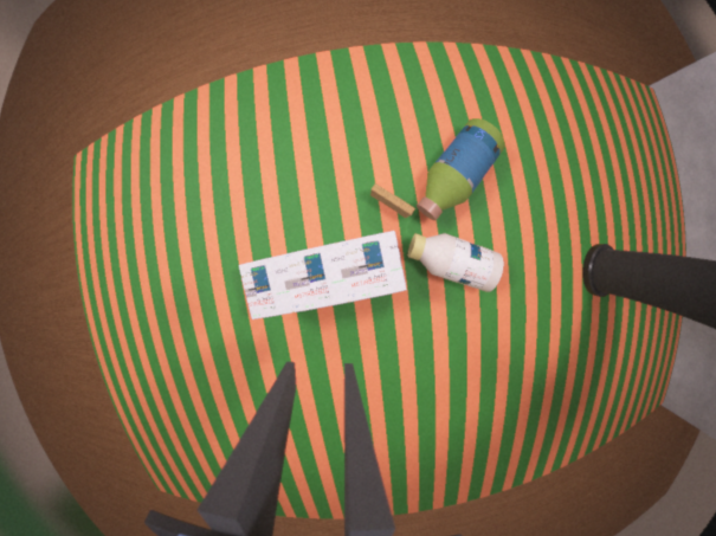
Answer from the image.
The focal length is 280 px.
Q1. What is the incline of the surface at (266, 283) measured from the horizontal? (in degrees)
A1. 0

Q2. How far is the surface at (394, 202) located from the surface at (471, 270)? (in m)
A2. 0.12

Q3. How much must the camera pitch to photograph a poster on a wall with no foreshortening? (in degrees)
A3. 85

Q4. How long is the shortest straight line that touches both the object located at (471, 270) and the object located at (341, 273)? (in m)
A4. 0.02

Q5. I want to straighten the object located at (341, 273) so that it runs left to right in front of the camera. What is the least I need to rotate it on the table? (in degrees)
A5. 12

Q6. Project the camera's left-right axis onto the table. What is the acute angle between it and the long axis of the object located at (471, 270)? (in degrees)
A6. 17

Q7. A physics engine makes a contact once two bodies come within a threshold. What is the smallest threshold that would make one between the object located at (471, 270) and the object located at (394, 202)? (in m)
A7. 0.02

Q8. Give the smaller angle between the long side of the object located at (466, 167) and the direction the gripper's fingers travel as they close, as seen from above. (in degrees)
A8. 52

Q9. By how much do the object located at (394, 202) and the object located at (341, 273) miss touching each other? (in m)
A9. 0.03

